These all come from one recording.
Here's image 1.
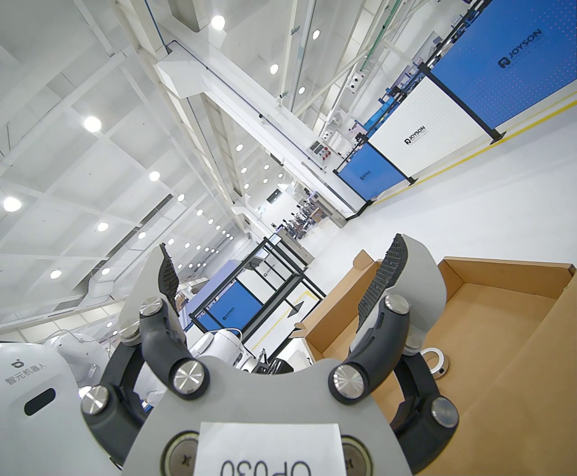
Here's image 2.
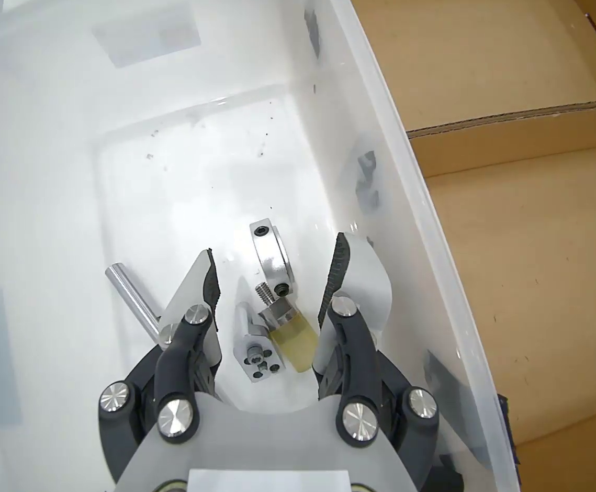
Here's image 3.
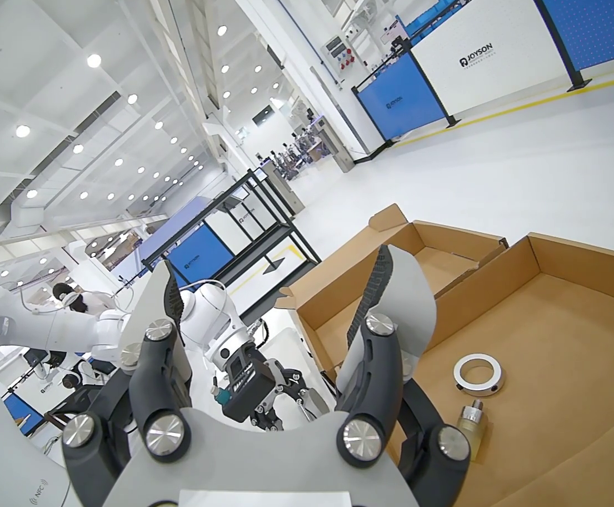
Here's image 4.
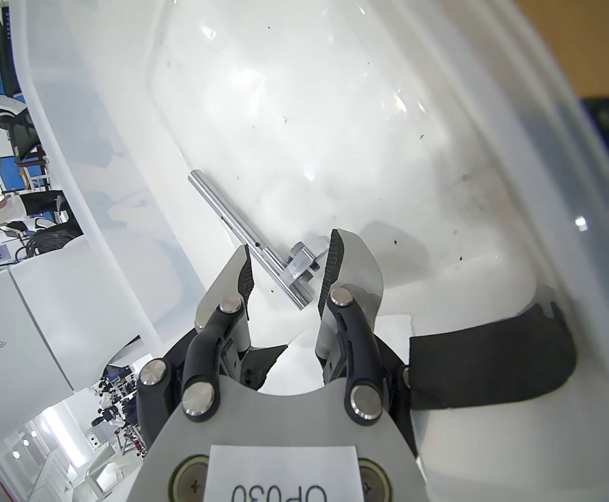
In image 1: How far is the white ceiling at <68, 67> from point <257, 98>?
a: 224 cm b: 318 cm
a

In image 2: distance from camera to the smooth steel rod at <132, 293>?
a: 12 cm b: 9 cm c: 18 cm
c

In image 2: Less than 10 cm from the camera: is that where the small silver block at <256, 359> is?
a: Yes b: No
b

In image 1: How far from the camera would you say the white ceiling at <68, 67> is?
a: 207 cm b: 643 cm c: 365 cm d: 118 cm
a

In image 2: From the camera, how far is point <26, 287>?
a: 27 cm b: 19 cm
b

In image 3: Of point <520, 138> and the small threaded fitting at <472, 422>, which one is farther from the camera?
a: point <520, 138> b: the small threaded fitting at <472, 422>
a

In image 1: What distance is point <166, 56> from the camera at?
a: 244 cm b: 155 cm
a

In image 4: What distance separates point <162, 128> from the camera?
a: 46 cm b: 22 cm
b

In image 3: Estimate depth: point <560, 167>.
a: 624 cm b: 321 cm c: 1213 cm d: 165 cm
d

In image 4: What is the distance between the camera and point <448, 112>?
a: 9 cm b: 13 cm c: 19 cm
a

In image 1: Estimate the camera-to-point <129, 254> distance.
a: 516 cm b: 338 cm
a

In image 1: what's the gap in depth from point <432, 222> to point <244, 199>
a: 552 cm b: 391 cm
b

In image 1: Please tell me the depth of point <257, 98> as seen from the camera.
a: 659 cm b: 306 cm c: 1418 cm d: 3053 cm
b

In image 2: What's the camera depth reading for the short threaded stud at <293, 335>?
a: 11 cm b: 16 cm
b

